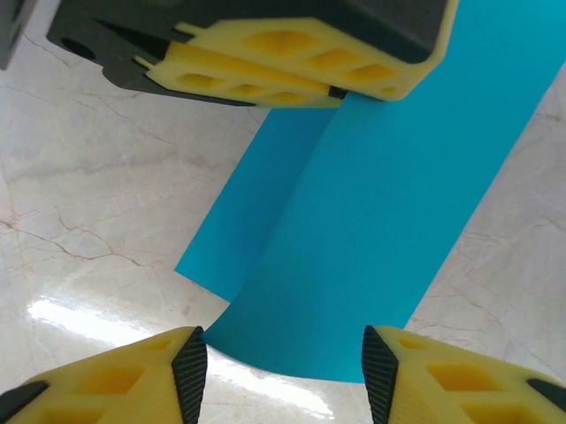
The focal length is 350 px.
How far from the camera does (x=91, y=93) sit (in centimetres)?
13.8

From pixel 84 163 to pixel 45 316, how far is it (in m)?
0.063

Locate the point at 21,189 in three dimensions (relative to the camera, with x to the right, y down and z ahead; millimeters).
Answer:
(-101, -9, 136)

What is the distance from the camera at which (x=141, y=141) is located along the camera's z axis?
14.0cm

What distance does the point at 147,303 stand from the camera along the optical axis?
5.53 inches

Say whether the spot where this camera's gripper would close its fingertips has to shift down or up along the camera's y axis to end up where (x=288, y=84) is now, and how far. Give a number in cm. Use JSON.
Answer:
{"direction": "up", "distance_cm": 6.1}

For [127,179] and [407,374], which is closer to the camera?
[407,374]

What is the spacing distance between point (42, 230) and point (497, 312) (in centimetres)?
19.6

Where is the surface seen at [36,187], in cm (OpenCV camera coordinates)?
(-9.6, -1.0, 13.6)

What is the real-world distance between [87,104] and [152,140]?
0.094 feet

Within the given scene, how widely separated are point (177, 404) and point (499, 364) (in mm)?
66

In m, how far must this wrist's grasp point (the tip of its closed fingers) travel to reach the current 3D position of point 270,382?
0.064

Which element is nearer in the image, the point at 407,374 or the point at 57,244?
the point at 407,374

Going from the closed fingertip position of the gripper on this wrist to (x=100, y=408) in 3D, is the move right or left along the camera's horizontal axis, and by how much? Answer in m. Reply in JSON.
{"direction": "left", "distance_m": 0.031}

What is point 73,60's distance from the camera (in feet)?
0.449

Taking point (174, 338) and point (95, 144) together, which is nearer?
point (174, 338)

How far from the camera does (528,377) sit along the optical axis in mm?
63

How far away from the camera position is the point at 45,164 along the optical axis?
136mm

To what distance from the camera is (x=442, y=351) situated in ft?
0.241

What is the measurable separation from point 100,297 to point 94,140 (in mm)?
63

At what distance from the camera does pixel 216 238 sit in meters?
0.142

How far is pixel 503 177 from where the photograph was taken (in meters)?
0.154

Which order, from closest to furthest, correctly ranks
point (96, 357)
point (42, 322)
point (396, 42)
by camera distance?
point (396, 42) → point (96, 357) → point (42, 322)

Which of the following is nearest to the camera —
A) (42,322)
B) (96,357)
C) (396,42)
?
(396,42)

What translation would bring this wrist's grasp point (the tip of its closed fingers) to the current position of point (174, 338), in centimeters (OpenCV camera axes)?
(-2.6, -0.6, -1.2)

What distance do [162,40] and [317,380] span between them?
0.460ft

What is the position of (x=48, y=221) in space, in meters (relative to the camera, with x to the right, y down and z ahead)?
(-0.092, 0.003, 0.137)
